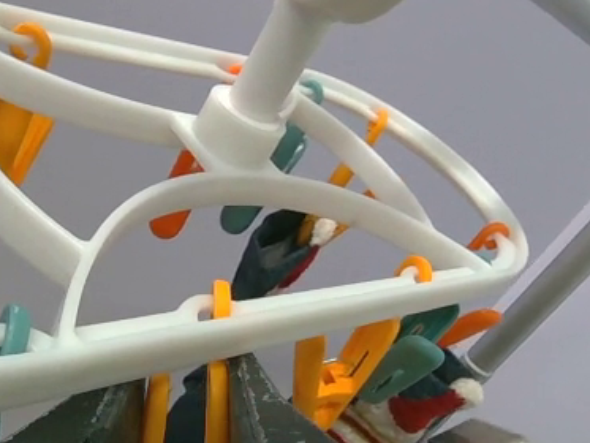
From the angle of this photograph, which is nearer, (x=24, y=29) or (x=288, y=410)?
(x=288, y=410)

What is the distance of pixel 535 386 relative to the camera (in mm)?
833

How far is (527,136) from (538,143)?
22mm

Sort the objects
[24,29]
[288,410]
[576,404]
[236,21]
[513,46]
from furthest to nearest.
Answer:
[576,404] > [513,46] > [236,21] > [24,29] > [288,410]

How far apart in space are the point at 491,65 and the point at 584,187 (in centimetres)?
26.6

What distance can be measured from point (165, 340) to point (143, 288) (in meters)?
0.504

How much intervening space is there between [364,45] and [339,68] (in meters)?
0.028

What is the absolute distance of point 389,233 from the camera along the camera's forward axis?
0.207 meters

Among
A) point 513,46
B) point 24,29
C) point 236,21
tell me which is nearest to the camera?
point 24,29

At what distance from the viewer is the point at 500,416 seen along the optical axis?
860mm

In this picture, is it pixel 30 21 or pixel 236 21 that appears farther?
pixel 236 21

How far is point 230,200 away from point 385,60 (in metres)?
0.422

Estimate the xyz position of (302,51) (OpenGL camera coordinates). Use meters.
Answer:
(0.001, 0.044, -0.169)

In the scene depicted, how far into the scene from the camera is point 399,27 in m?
0.554

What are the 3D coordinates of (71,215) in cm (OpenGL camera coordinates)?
(-19.0, 0.5, -51.1)

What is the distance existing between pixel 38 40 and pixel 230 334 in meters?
0.116

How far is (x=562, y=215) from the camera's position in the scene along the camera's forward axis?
81.8 cm

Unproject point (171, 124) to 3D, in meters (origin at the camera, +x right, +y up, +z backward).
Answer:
(-0.036, 0.028, -0.180)

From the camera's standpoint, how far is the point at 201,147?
17.9cm

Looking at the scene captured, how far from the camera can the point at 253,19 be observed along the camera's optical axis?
47.6 centimetres

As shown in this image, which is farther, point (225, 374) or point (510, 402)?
point (510, 402)

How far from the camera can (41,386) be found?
0.301 feet

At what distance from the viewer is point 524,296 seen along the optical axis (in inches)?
15.34
